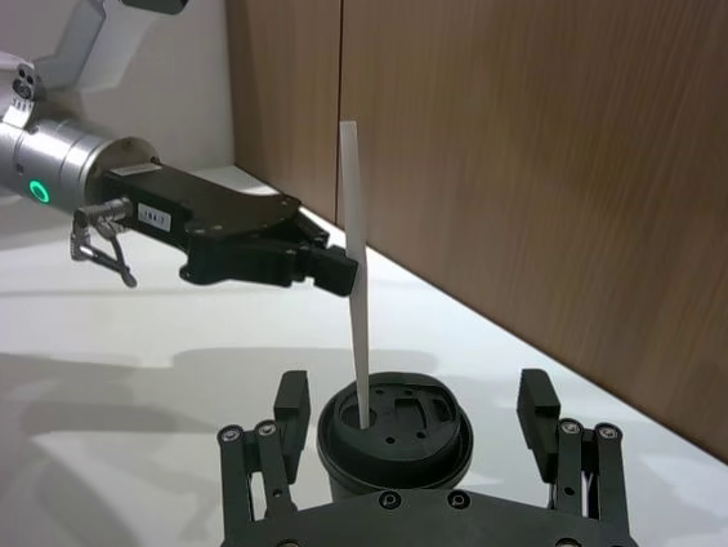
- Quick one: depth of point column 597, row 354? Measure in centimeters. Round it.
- 47 cm
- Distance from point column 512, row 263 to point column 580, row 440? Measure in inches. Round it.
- 16 in
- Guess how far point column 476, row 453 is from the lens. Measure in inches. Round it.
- 16 in
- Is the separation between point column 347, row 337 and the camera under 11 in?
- no
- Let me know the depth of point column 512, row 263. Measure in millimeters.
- 532 mm
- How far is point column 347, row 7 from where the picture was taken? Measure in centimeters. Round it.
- 63 cm
